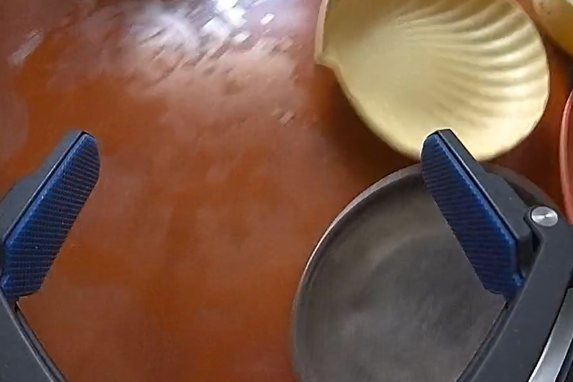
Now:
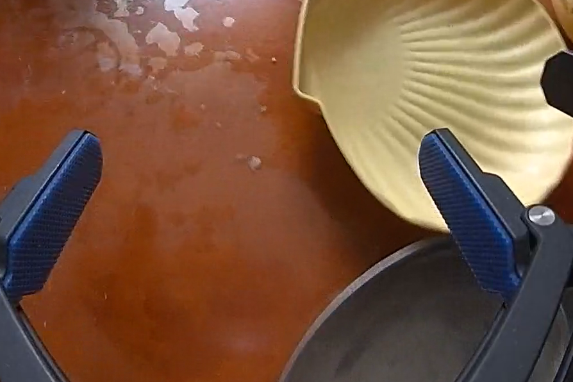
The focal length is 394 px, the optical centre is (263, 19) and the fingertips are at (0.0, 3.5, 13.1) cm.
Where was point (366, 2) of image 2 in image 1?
[374, 6]
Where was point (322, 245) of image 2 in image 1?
[338, 180]
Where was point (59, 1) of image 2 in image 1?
[129, 1]
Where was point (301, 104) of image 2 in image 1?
[323, 75]
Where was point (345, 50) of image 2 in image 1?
[359, 43]
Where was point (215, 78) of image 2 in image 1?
[257, 58]
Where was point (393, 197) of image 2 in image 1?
[394, 140]
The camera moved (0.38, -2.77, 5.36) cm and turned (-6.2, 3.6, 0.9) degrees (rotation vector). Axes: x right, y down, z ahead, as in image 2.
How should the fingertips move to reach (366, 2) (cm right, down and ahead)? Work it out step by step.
Same point in image 1: (374, 6)
Lens distortion: small
Without the rotation = (374, 6) rotated by (6.2, -3.6, -0.9) degrees = (348, -38)
Disparity in y = -38 − 2 = -40 px
Pixels from centre = -38 − 19 = -57 px
Depth = (focal length × move down − pixels from centre × move ahead) / disparity = (394 × (-2.77) − (-57) × 5.36) / (-40) = (-1091.38 − (-305.52)) / (-40) = -785.86 / (-40) = 19.6 cm
Right of the camera = (x − centre x) × depth / focal length = (366 − 263) × 19.6 / 394 = 5.1 cm
Down from the camera = (y − centre y) × depth / focal length = (2 − 19) × 19.6 / 394 = -0.8 cm
Offset = (right, down, depth) − fingertips = (5.1, -0.8, 19.6) − (0.0, 3.5, 13.1) = (5.1, -4.3, 6.5) cm
If I closed now, would that point be between the fingertips? no
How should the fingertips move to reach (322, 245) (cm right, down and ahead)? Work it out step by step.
Same point in image 1: (338, 180)
Lens distortion: too large to triangulate
Depth ≈ 13.0 cm
Right of the camera ≈ 2.2 cm
Down from the camera ≈ 8.5 cm
Offset = (right, down, depth) − fingertips = (2.2, 8.5, 13.0) − (0.0, 3.5, 13.1) = (2.2, 5.0, -0.1) cm
If I closed now, would that point be between the fingertips? no
